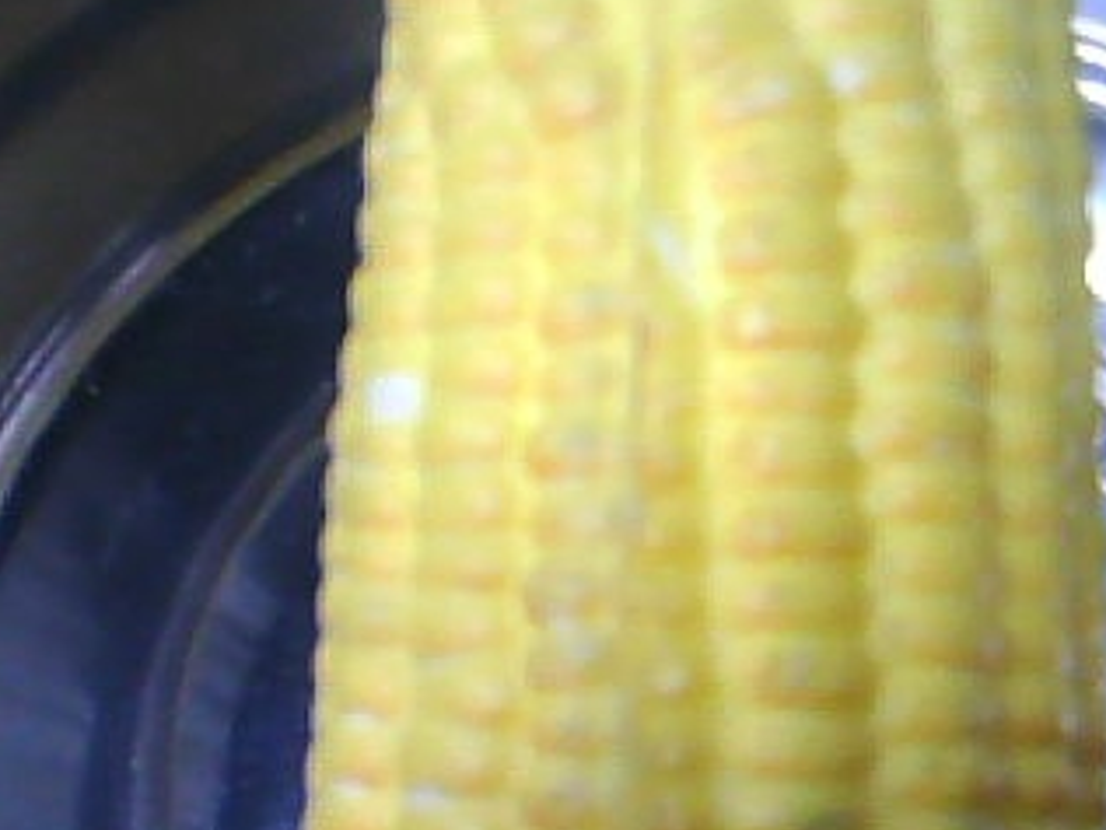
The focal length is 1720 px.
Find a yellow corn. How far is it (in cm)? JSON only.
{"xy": [712, 761], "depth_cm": 8.1}
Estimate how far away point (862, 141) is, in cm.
9.0
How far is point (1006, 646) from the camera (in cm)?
8.7
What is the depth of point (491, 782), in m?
0.09
